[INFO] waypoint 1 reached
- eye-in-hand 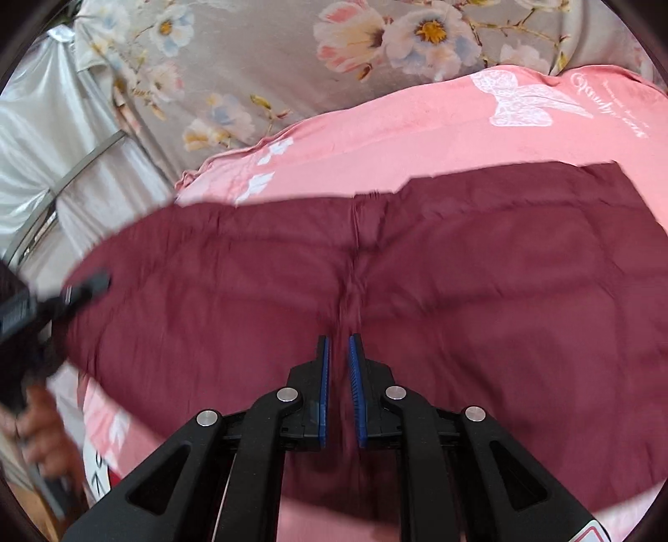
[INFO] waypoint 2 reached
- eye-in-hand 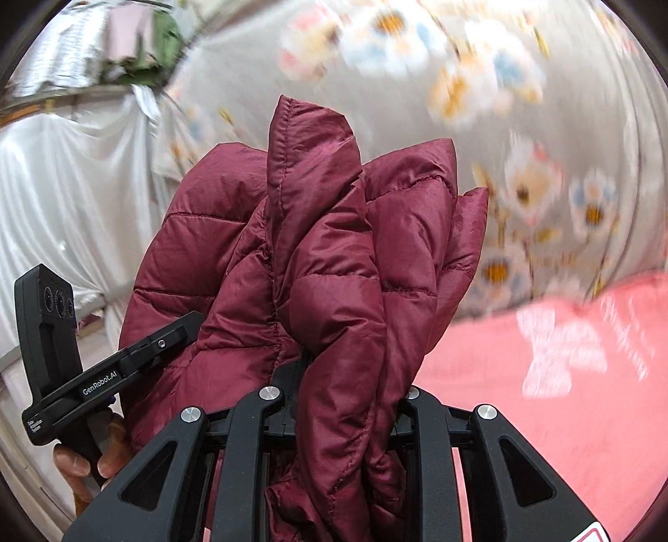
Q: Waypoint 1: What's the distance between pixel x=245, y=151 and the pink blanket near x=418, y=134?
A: 54.5 centimeters
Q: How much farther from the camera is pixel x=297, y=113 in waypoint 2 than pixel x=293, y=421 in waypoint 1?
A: 2.8 centimeters
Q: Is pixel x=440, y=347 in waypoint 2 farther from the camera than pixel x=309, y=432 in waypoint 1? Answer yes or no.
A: Yes
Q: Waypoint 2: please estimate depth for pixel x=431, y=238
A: 9.2 centimeters
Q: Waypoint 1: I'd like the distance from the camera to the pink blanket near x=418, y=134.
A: 38.4 centimeters
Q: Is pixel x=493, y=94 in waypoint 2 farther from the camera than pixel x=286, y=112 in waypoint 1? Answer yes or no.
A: No
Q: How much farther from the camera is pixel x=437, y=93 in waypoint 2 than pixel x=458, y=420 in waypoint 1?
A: 29.6 centimeters
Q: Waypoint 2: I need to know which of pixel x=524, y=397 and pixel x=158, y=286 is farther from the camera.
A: Pixel x=524, y=397
